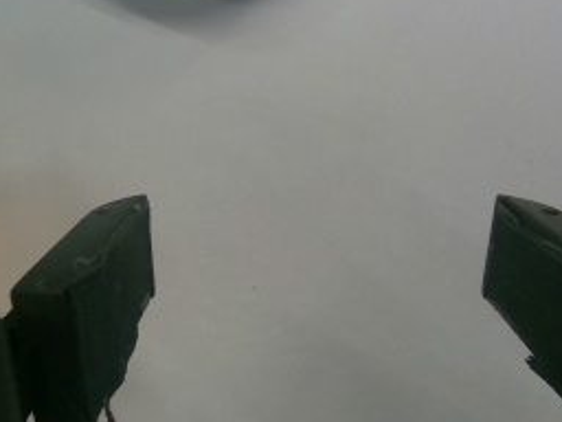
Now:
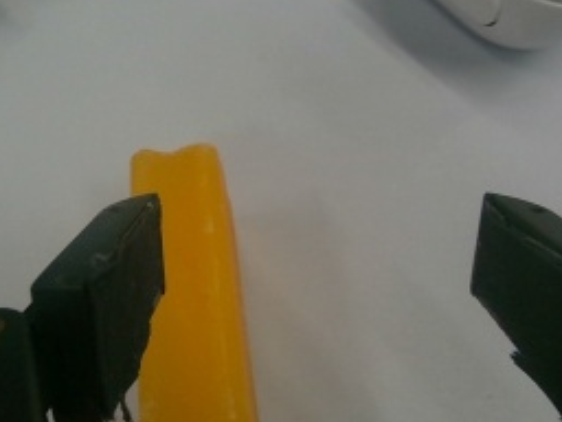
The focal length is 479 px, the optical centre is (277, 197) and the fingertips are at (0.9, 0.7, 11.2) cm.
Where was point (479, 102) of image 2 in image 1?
[214, 41]
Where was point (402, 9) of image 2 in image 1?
out of view
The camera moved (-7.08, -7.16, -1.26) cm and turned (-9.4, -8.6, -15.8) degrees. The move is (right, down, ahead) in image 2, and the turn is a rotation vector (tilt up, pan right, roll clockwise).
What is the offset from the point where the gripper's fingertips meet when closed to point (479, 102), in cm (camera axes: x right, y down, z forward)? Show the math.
Same point in image 1: (214, 41)
Lens distortion: small
Corrected for the turn = (214, 41) rotated by (9.4, 8.6, 15.8) degrees = (343, -53)
Parallax in y = -53 - 102 = -155 px
Pixels from centre = -53 - 197 = -250 px
Depth = (focal length · move down - pixels from centre · move ahead) / parallax = (479 · (-7.16) - (-250) · (-1.26)) / (-155) = (-3429.64 - 315) / (-155) = -3744.64 / (-155) = 24.2 cm
Right of the camera = (x - centre x) · depth / focal length = (479 - 277) · 24.2 / 479 = 10.2 cm
Down from the camera = (y - centre y) · depth / focal length = (102 - 197) · 24.2 / 479 = -4.8 cm
Offset = (right, down, depth) - fingertips = (10.2, -4.8, 24.2) - (0.9, 0.7, 11.2) = (9.3, -5.5, 13.0) cm
Between the fingers? no
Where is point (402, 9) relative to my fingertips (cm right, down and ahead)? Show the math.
Same point in image 1: out of view, so can't triangulate
Depth ≈ 26.4 cm
Right of the camera = (x - centre x) · depth / focal length = (402 - 277) · 26.4 / 479 = 6.9 cm
Down from the camera = (y - centre y) · depth / focal length = (9 - 197) · 26.4 / 479 = -10.4 cm
Offset = (right, down, depth) - fingertips = (6.9, -10.4, 26.4) - (0.9, 0.7, 11.2) = (6.0, -11.1, 15.2) cm
Between the fingers? no
